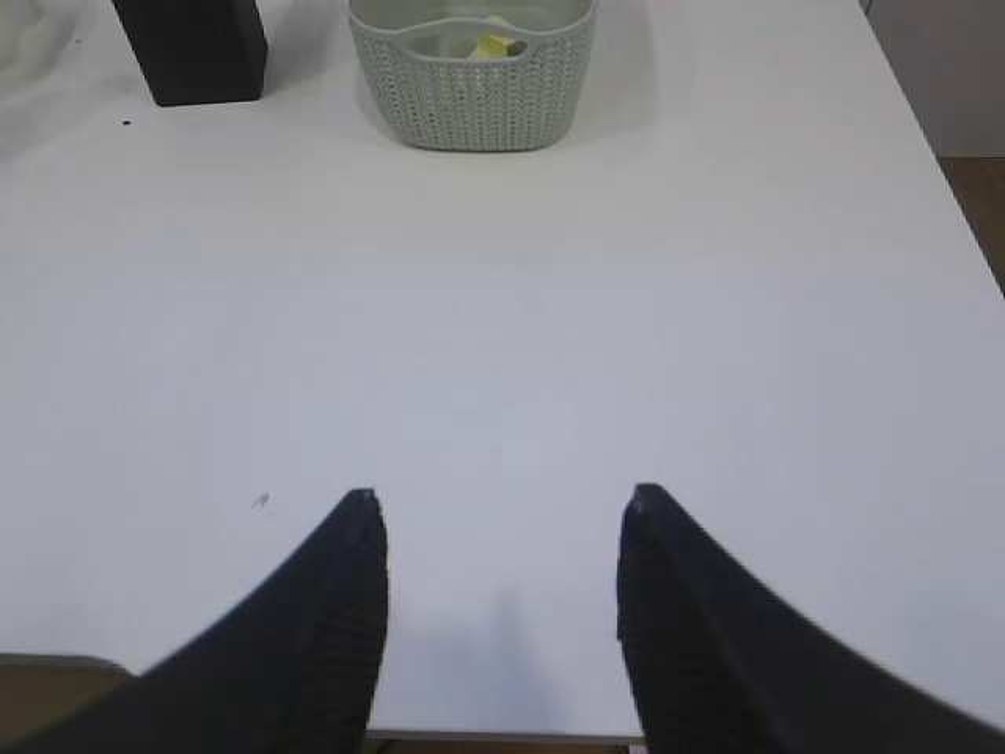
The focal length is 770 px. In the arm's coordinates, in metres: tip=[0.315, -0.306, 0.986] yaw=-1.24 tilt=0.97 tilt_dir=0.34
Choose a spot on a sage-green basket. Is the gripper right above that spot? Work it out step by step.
Sage-green basket: at (471, 87)
Where the gripper would land: (499, 696)
Gap right in the picture ≈ -0.011 m
Gap up in the picture ≈ 0.334 m
Picture right, in the arm's axes = (cos(yaw), sin(yaw)) = (cos(-1.24), sin(-1.24)) = (0.325, -0.946)
Picture up, in the arm's axes = (-sin(yaw), cos(yaw)) = (0.946, 0.325)
Move = gap right × picture right + gap up × picture up = -0.011 × (0.325, -0.946) + 0.334 × (0.946, 0.325) = (0.312, 0.119) m
New position = tip + move = (0.315, -0.306) + (0.312, 0.119) = (0.627, -0.187) m
Length of the move = √(0.312² + 0.119²) = 0.334 m
Lined up (within 0.02 m)? 0.334 ≥ 0.02, so no
